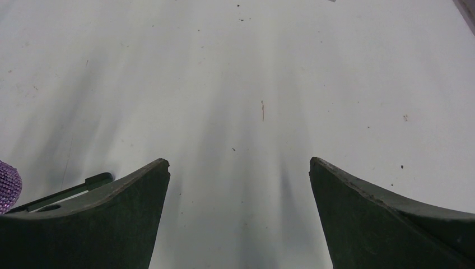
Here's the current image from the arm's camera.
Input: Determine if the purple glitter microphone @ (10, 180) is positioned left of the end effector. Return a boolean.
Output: true
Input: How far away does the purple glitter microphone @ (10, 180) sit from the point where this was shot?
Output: The camera is 151 millimetres from the purple glitter microphone @ (10, 180).
